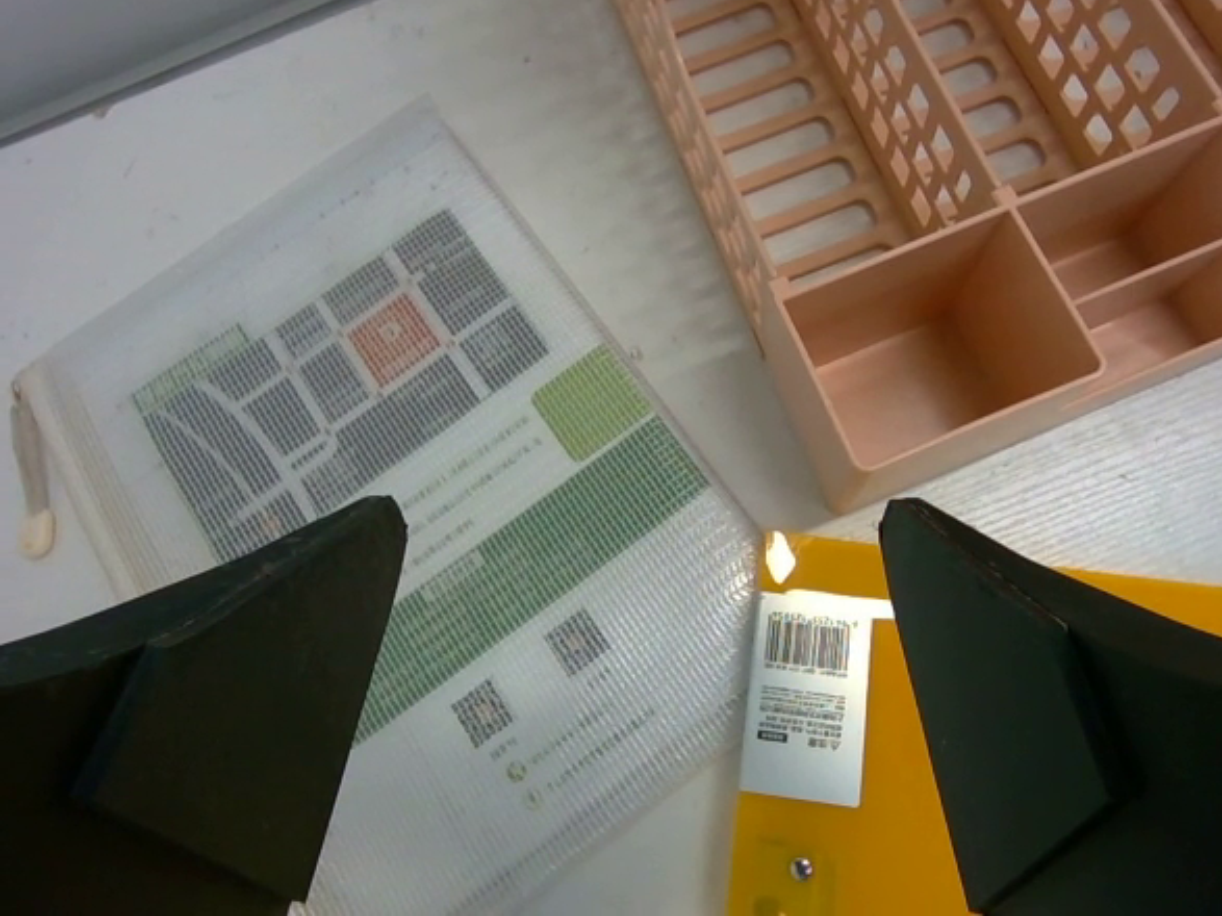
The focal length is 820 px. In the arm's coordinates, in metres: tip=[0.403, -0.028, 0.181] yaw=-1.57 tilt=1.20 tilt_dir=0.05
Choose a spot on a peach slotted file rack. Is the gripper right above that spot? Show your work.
Peach slotted file rack: pixel (1010, 78)
Spot straight below the gripper: (709, 606)
Error right in the image ≈ 0.141 m
Error up in the image ≈ 0.232 m
Image right, in the arm's axes = (cos(yaw), sin(yaw)) = (cos(-1.57), sin(-1.57)) = (0.001, -1.000)
Image up, in the arm's axes = (-sin(yaw), cos(yaw)) = (1.000, 0.001)
Move = error right · image right + error up · image up = 0.141 · (0.001, -1.000) + 0.232 · (1.000, 0.001) = (0.232, -0.141) m
Target = tip + move = (0.403, -0.028) + (0.232, -0.141) = (0.635, -0.169) m
Distance to move = √(0.232² + (-0.141)²) = 0.271 m
Lined up (within 0.02 m)? 0.271 ≥ 0.02, so no
